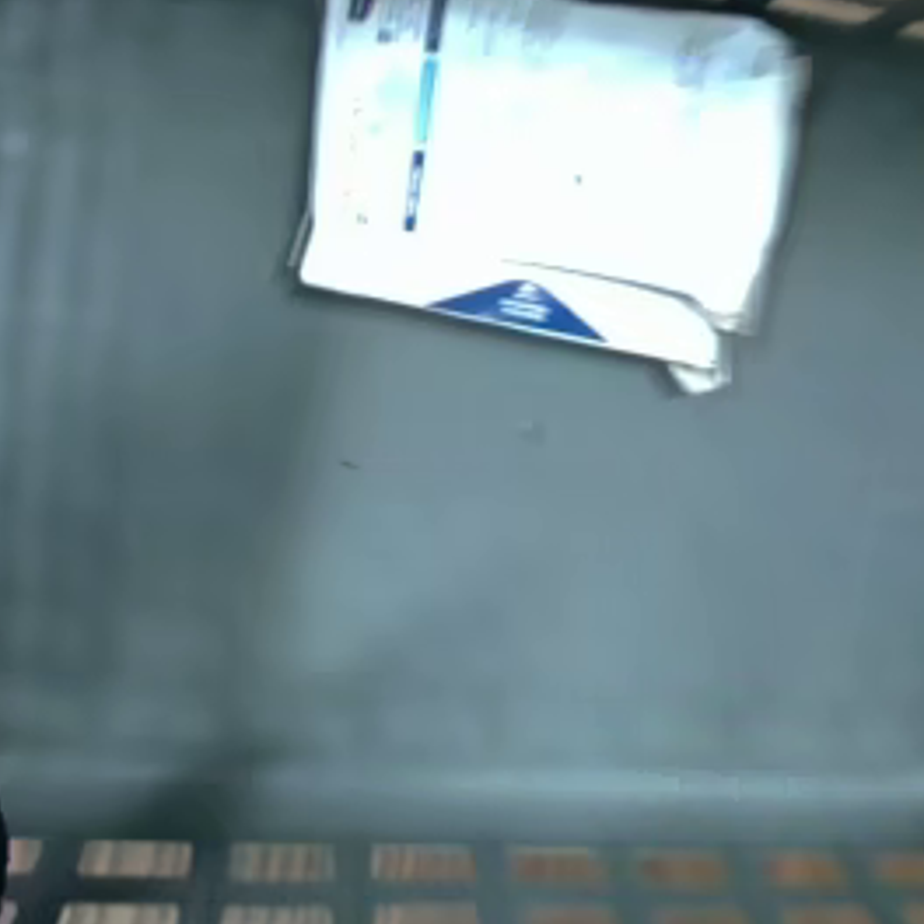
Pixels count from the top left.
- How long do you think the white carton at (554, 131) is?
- 4.5 inches
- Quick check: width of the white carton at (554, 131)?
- 3.1 inches
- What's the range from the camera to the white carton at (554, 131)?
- 10.7 inches
